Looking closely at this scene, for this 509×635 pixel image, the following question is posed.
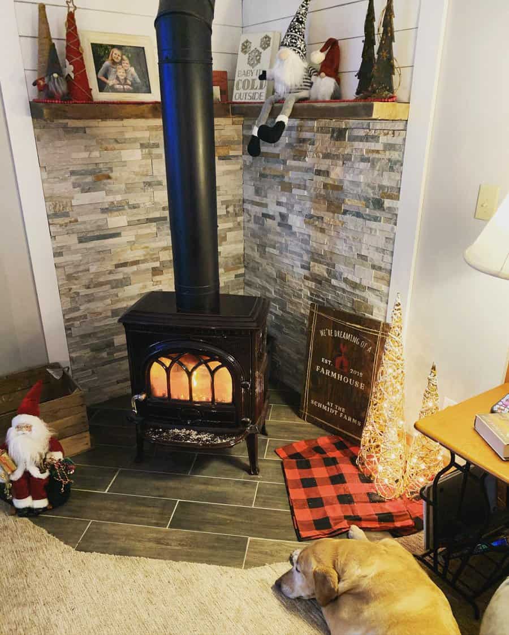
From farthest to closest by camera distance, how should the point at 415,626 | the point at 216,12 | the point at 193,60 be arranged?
the point at 216,12 > the point at 193,60 > the point at 415,626

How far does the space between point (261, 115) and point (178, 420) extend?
1.46 metres

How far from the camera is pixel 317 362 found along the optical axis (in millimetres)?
2498

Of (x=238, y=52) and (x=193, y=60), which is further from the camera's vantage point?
(x=238, y=52)

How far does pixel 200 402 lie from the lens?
2113 millimetres

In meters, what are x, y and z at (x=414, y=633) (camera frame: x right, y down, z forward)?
(0.40, 0.79, 1.25)

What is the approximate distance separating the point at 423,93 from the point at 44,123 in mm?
1597

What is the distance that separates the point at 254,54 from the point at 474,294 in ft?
5.25

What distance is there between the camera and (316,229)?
2445mm

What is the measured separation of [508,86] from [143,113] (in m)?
1.52

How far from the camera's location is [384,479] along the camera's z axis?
207 cm

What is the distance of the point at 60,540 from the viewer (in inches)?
73.9

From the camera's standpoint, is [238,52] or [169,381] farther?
[238,52]

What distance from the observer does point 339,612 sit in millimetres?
1403

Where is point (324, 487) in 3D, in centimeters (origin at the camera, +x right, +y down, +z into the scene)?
(30, 72, 211)

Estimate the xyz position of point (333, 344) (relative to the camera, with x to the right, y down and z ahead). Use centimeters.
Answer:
(38, 13, 241)

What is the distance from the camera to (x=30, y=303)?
241cm

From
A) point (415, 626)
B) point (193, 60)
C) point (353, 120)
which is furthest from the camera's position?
point (353, 120)

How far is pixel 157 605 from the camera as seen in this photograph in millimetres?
1641

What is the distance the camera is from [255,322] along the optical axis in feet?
6.48

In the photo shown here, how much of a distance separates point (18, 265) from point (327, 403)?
1623 mm

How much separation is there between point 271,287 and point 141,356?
1021mm
